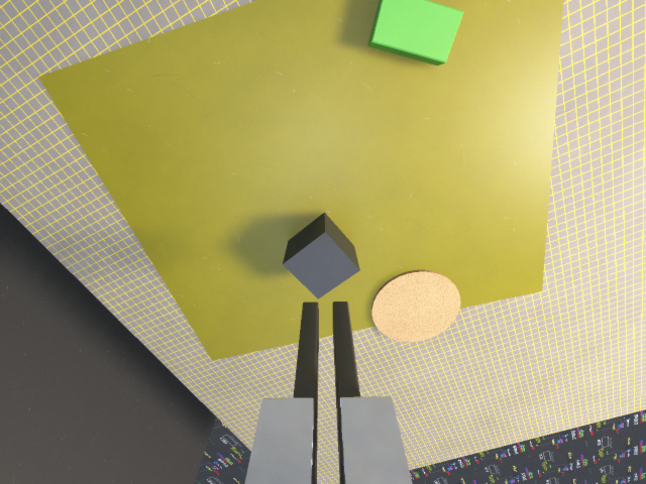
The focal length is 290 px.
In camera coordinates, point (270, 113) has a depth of 22.8 cm.
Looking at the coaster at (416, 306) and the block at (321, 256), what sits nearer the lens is the block.
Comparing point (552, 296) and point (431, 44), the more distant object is point (552, 296).
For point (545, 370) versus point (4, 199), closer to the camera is point (4, 199).
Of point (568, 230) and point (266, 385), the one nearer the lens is point (568, 230).
